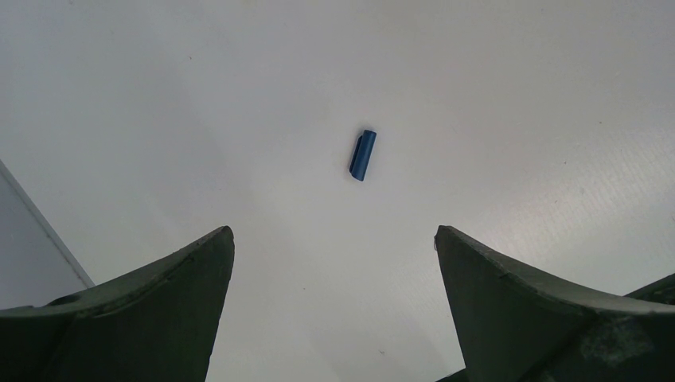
- the surface at <189, 350> depth: 10.3 centimetres
- dist the surface at <545, 193> to the surface at <388, 229>: 13.1 centimetres
- viewer distance to the surface at <310, 183>: 30.7 centimetres
- the surface at <545, 193> range from camera: 27.6 centimetres
- proximity winner the surface at <57, 90> vs the surface at <592, 259>: The surface at <592, 259>
- depth at the surface at <556, 282>: 8.6 centimetres
- depth of the surface at <388, 229>: 30.4 centimetres
